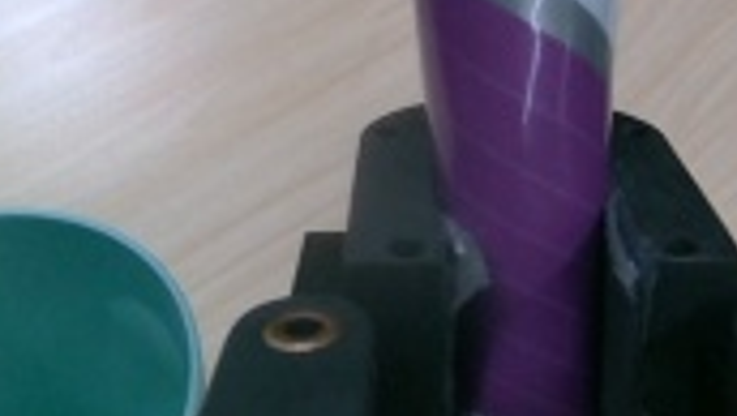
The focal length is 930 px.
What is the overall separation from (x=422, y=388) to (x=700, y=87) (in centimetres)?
33.9

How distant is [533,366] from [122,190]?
0.885ft

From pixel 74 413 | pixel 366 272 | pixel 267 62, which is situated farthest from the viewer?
pixel 267 62

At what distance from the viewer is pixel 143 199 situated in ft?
1.10

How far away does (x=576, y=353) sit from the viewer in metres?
0.09

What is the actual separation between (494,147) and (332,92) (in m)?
0.29

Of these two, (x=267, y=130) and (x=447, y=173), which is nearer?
(x=447, y=173)

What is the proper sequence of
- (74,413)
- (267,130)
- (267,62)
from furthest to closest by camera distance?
(267,62) > (267,130) > (74,413)

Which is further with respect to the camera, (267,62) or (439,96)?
(267,62)

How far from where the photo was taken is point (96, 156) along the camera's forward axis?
1.135ft

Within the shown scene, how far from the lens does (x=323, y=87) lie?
0.37 metres

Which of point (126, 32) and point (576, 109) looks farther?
point (126, 32)

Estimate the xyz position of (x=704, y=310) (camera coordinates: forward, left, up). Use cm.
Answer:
(7.6, -2.8, -0.8)

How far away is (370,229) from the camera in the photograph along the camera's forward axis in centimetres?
8.1

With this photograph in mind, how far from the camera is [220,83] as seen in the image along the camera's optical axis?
37.3 centimetres

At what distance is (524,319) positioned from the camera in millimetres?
87

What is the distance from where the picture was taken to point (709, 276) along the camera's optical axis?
0.08 meters

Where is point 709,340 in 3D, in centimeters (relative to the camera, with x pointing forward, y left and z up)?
(7.7, -2.8, -1.1)

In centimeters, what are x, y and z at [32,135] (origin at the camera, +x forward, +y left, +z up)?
(35.2, 12.6, 2.8)

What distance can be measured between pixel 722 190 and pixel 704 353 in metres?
0.29

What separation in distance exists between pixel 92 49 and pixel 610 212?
33.3cm

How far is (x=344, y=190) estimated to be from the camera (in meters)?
0.34
